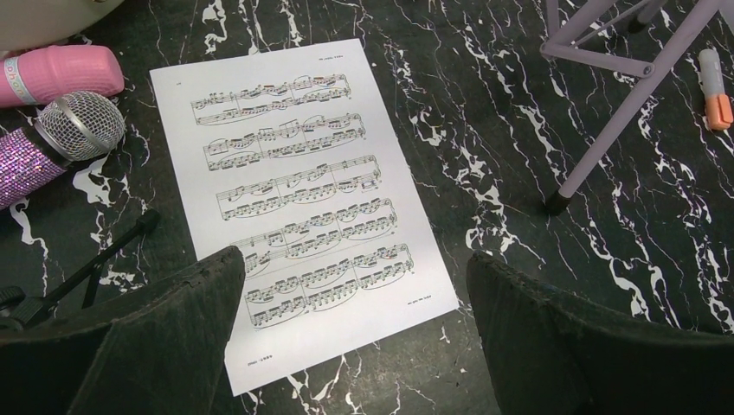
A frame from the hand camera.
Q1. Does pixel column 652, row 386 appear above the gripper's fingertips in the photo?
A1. no

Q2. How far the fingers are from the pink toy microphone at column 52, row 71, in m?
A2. 0.297 m

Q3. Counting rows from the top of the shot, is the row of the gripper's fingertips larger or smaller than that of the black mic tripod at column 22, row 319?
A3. smaller

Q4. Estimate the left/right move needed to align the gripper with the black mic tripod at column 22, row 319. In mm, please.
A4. left: 226 mm

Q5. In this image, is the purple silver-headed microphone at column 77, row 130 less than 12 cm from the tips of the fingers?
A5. no

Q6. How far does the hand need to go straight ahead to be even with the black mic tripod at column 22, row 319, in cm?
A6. 2.1 cm

